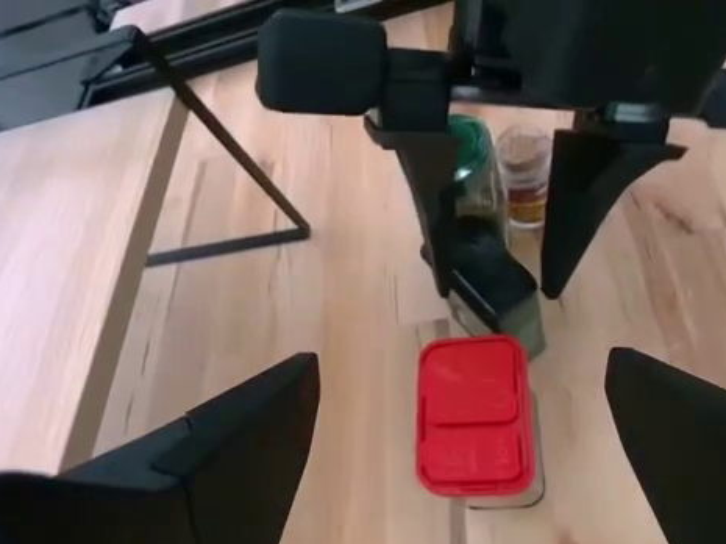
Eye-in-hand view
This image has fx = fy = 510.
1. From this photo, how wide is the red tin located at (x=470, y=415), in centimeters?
4.9cm
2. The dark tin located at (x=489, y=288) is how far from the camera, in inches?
9.1in
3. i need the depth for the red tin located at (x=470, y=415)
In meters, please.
0.208m
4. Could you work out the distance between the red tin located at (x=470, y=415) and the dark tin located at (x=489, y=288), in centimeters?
5.8cm
